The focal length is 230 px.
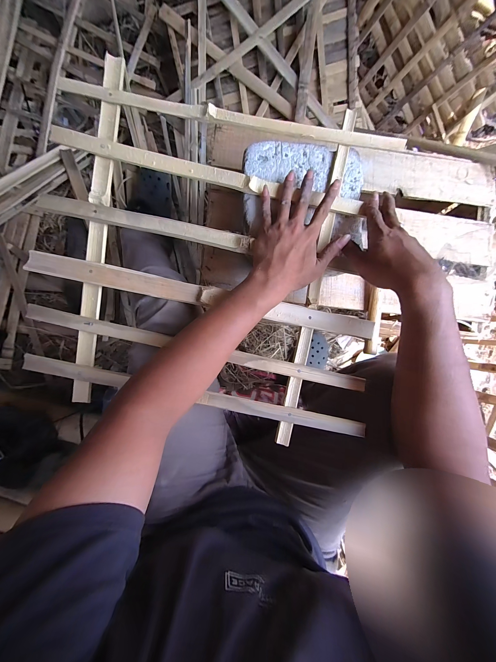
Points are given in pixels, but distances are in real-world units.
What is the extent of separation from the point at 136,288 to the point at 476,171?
2.331ft

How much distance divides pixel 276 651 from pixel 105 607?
0.409ft

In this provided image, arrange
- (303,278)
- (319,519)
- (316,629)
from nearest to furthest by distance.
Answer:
1. (316,629)
2. (303,278)
3. (319,519)

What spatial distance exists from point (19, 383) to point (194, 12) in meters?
1.183

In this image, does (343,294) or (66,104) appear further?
(66,104)

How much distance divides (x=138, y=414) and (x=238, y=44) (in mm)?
997

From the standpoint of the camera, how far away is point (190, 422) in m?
0.389

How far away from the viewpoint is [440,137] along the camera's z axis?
72.9 cm

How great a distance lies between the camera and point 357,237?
0.370 meters

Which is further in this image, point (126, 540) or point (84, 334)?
point (84, 334)

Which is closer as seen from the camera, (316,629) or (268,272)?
(316,629)

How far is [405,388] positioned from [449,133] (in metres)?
0.908

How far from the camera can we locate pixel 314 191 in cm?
36.7

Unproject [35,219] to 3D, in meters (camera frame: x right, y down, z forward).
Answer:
(-0.655, -0.344, 0.707)

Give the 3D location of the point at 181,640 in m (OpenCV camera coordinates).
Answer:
(-0.046, 0.214, 0.159)

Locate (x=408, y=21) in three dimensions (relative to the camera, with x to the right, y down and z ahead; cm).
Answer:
(45.1, -86.8, 64.5)

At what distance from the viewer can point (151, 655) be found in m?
0.145

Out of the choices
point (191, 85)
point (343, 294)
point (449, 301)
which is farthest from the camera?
point (191, 85)

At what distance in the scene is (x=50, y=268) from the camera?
0.347m

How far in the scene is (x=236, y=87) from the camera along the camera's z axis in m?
0.694

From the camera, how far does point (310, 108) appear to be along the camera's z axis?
0.674m

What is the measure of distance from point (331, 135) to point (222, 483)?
1.914 feet

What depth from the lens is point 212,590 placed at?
0.657 ft
